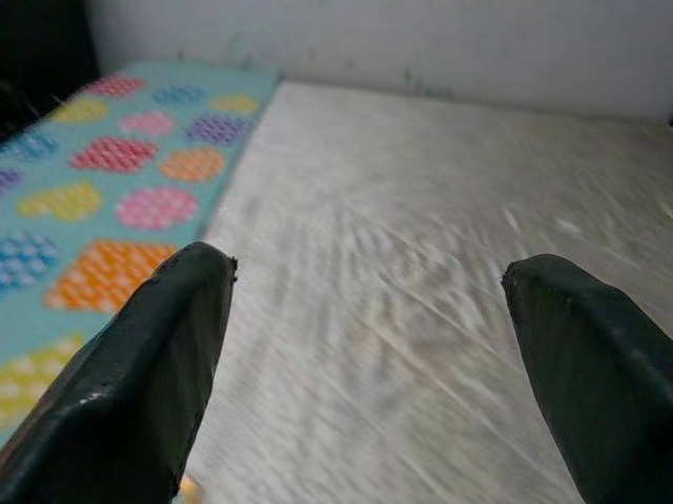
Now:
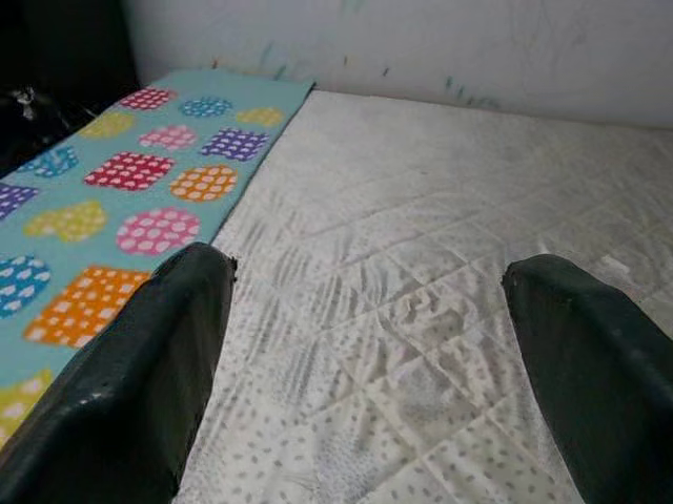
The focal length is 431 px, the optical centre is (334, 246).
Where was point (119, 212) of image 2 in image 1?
[113, 192]
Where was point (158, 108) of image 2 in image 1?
[131, 97]
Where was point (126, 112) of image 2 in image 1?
[99, 101]
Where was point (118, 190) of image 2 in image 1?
[107, 172]
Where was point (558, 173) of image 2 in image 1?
[512, 153]
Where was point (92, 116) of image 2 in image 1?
[59, 103]
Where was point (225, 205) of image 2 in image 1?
[218, 184]
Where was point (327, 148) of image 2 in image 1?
[305, 133]
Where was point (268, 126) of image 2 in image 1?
[244, 114]
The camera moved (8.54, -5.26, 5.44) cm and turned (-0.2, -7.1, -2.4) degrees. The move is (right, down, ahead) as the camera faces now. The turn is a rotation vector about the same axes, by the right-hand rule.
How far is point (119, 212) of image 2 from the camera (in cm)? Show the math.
Same point in image 1: (113, 192)
Lens distortion: small
Without the rotation = (113, 192) rotated by (0.2, 7.1, 2.4) degrees = (179, 186)
Shift in x = 179 - 119 = 60 px
Pixels from centre = 179 - 334 = -155 px
Depth = (focal length * move right - pixels from centre * move ahead) / shift = (431 * 8.54 - (-155) * 5.44) / 60 = (3680.74 - (-843.2)) / 60 = 4523.94 / 60 = 75.4 cm
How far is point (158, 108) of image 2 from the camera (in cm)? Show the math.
Same point in image 1: (131, 97)
Lens distortion: small
Without the rotation = (131, 97) rotated by (0.2, 7.1, 2.4) degrees = (199, 96)
Shift in x = 199 - 158 = 41 px
Pixels from centre = 199 - 334 = -135 px
Depth = (focal length * move right - pixels from centre * move ahead) / shift = (431 * 8.54 - (-135) * 5.44) / 41 = (3680.74 - (-734.4)) / 41 = 4415.14 / 41 = 107.7 cm
